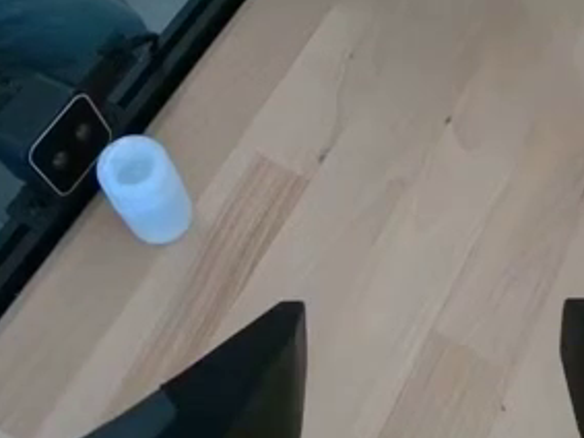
The width of the white cap at (x=141, y=180) is 3.2 centimeters.
The camera sees the white cap at (x=141, y=180) at a depth of 31.0 centimeters.
